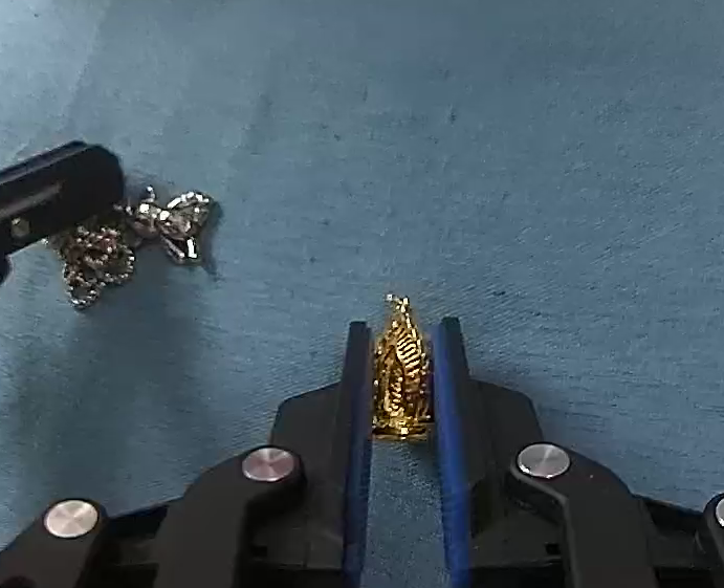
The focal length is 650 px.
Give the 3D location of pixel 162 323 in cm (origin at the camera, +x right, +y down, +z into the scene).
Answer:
(-5.2, 0.9, 16.4)

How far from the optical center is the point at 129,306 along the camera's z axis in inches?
6.65

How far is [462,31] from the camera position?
0.147 m

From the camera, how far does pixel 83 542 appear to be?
0.070 m

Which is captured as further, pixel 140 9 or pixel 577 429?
pixel 140 9

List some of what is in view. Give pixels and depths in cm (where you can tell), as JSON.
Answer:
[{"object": "gold pendant", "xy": [401, 380], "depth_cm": 12.6}, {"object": "chain", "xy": [97, 263]}]

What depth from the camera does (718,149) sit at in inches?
4.71

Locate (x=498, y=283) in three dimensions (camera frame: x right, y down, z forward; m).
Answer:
(0.028, -0.002, 0.134)

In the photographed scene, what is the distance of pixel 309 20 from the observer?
0.164 meters

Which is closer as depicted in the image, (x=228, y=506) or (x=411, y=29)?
(x=228, y=506)

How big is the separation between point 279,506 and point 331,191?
0.292ft

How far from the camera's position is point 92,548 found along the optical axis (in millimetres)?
69

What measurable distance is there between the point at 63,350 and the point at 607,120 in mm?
159

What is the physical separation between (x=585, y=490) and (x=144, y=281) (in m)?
0.129

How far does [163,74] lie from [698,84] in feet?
0.489

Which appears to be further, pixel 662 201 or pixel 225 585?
pixel 662 201

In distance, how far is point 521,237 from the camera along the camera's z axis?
133 millimetres

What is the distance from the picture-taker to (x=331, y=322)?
146 millimetres
